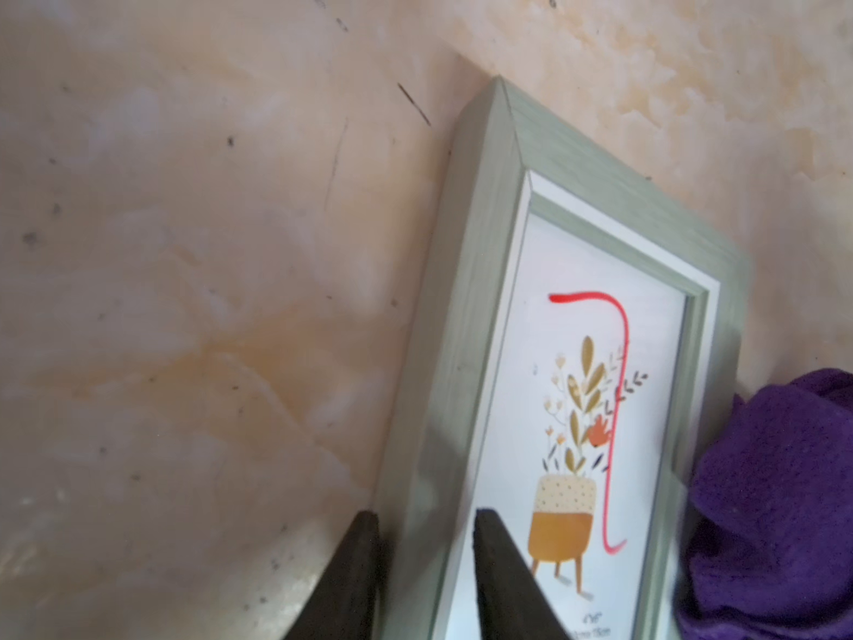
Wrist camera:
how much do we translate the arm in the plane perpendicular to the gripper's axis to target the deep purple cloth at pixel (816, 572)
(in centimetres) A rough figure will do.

right by 12 cm / down by 3 cm

